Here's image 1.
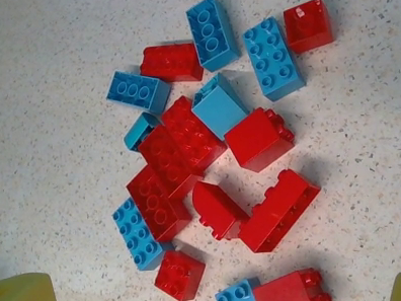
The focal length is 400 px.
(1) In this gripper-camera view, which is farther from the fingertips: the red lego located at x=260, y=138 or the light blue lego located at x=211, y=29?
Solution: light blue lego
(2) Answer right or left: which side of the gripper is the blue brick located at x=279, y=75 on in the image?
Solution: right
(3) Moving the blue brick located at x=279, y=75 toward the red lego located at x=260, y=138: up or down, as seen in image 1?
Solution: down
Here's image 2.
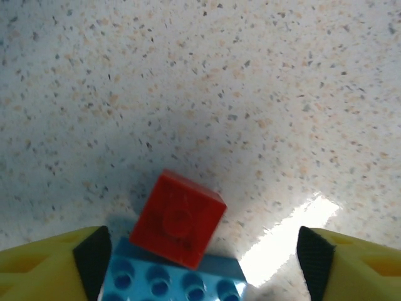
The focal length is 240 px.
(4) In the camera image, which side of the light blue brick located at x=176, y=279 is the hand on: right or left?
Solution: right
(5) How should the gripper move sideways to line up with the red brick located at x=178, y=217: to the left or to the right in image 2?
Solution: left
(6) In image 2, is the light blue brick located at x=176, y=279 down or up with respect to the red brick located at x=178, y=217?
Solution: down
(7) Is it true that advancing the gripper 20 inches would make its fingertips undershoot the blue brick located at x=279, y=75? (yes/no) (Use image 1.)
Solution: No
